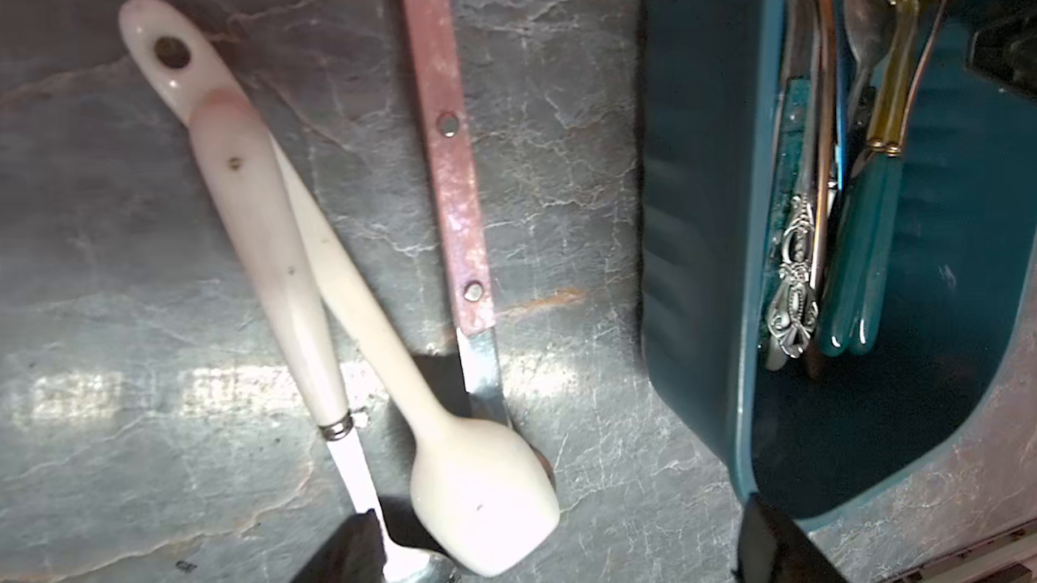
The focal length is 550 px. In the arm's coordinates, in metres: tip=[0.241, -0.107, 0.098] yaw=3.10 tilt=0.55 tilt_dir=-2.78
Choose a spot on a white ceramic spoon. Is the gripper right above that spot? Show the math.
White ceramic spoon: at (482, 491)
Where the gripper would land: (423, 333)
Offset right in the image ≈ 0.007 m
Offset up in the image ≈ -0.039 m
Image right, in the arm's axes = (cos(yaw), sin(yaw)) = (cos(3.10), sin(3.10)) = (-0.999, 0.042)
Image up, in the arm's axes = (-sin(yaw), cos(yaw)) = (-0.042, -0.999)
Move = offset right × image right + offset up × image up = 0.007 × (-0.999, 0.042) + (-0.039) × (-0.042, -0.999) = (-0.005, 0.039) m
New position = tip + move = (0.241, -0.107) + (-0.005, 0.039) = (0.236, -0.068) m
Distance to move = √((-0.005)² + 0.039²) = 0.039 m
Lined up (within 0.02 m)? 0.039 ≥ 0.02, so no
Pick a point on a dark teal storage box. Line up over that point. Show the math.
Dark teal storage box: at (811, 444)
Where the gripper would land: (423, 333)
Offset right in the image ≈ 0.135 m
Offset up in the image ≈ -0.058 m
Image right, in the arm's axes = (cos(yaw), sin(yaw)) = (cos(3.10), sin(3.10)) = (-0.999, 0.042)
Image up, in the arm's axes = (-sin(yaw), cos(yaw)) = (-0.042, -0.999)
Move = offset right × image right + offset up × image up = 0.135 × (-0.999, 0.042) + (-0.058) × (-0.042, -0.999) = (-0.132, 0.064) m
New position = tip + move = (0.241, -0.107) + (-0.132, 0.064) = (0.109, -0.043) m
Distance to move = √((-0.132)² + 0.064²) = 0.147 m
Lined up already (within 0.02 m)? 0.147 ≥ 0.02, so no
